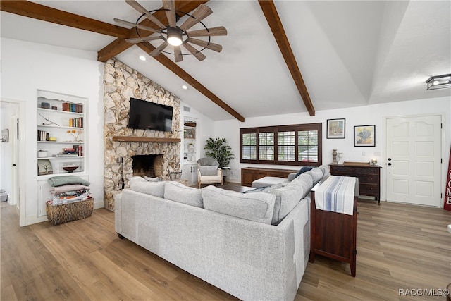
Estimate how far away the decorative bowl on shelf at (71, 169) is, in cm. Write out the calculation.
Edge pixels: (62, 167), (78, 167)
Real size ≈ 32.5 cm
Size in the image = 78 − 62 = 16 px
Focal length ≈ 190 px
Depth = focal length × real size / size in the image = 190 × 32.5 / 16 = 385.9 cm
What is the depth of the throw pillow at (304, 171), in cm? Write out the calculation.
Edge pixels: (294, 177), (313, 167)
Real size ≈ 39.9 cm
Size in the image = √((313 − 294)² + (177 − 167)²) = 21 px
Depth = focal length × real size / size in the image = 190 × 39.9 / 21 = 361.0 cm
